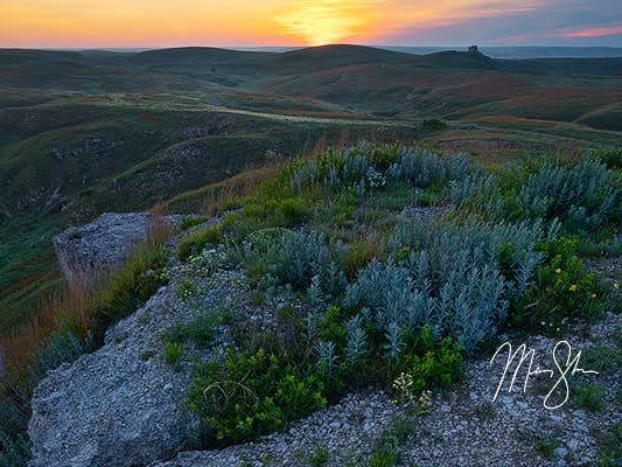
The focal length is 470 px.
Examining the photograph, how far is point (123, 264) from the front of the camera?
7463mm

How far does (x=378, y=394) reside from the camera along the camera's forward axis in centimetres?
401

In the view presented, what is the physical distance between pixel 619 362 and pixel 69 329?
5.91 m

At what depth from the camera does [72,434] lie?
4.20 m

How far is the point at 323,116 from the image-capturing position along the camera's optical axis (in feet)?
136

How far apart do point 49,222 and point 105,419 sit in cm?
2842

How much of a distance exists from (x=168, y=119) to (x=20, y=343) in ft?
116

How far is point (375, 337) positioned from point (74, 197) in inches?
1238

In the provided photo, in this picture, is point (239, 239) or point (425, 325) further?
point (239, 239)

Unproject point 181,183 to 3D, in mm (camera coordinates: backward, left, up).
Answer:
(-27794, 7617, 2916)

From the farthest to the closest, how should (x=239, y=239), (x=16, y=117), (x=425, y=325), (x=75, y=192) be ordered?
(x=16, y=117) → (x=75, y=192) → (x=239, y=239) → (x=425, y=325)

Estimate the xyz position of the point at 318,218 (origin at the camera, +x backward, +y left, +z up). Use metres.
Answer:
(-7.01, -0.10, 0.22)

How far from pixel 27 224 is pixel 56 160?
791 cm

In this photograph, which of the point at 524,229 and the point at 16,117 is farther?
the point at 16,117

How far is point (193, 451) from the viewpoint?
3.84m

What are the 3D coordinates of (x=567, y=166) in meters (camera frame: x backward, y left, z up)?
(-8.27, -4.46, 1.16)

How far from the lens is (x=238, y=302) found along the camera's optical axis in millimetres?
5079

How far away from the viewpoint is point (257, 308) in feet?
16.4

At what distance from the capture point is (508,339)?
14.7 ft

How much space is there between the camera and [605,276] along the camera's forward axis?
5479 millimetres

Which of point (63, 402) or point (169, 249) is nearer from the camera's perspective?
point (63, 402)

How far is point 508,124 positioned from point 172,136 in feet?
82.8

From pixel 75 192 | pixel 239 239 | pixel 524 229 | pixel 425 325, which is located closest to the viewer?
pixel 425 325
